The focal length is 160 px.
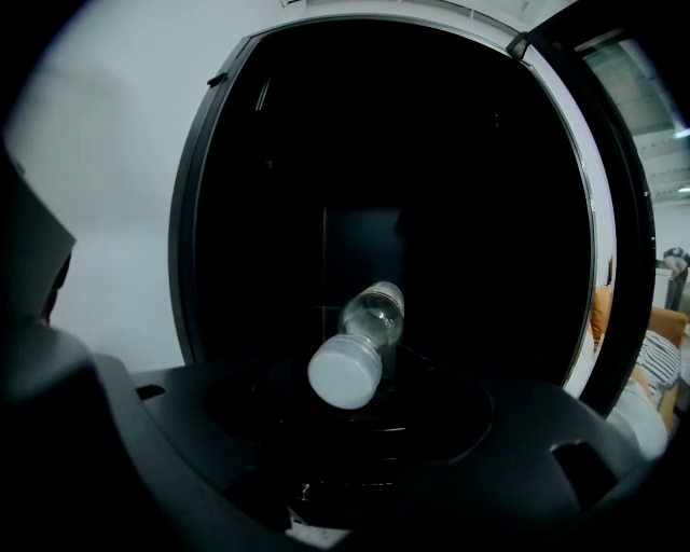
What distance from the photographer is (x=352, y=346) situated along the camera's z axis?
0.280 feet

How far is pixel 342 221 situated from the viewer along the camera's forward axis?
1.190 ft

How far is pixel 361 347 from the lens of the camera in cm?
8.7

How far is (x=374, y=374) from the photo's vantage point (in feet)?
0.254

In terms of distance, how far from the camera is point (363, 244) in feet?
1.190

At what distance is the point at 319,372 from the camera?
81 mm

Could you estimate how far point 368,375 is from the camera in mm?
82
